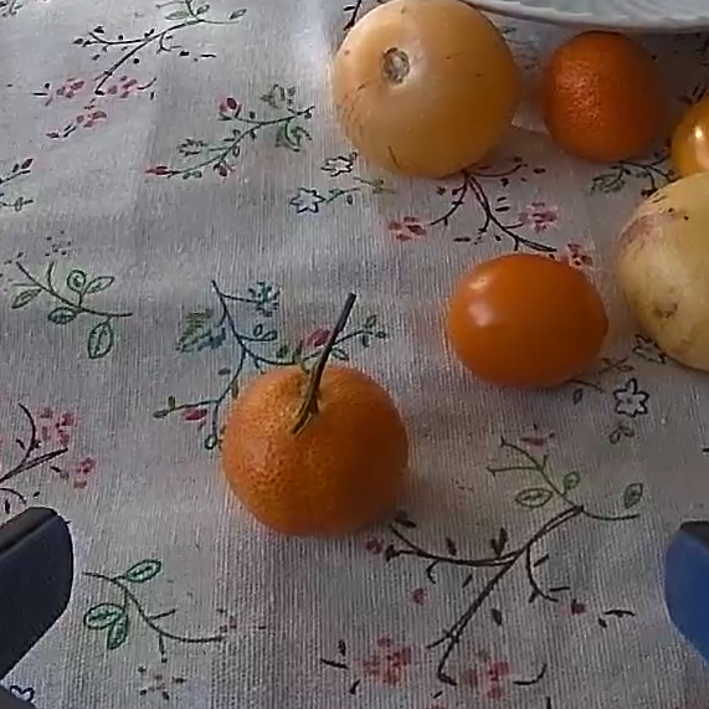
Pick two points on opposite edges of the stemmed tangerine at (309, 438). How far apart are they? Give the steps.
True size ~ 3.5 cm
Endpoints: (280, 365), (348, 534)
Apparent size = sqrt((348 - 280)**2 + (534 - 365)**2) = 182 px
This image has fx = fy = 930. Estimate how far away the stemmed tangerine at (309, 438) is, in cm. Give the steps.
Depth = focal length * true size / apparent size = 930 * 3.5 / 182 = 17.9 cm
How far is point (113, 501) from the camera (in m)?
0.196
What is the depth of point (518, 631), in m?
0.171
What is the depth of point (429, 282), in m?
0.223
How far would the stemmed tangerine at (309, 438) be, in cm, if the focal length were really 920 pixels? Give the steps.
Depth = focal length * true size / apparent size = 920 * 3.5 / 182 = 17.7 cm
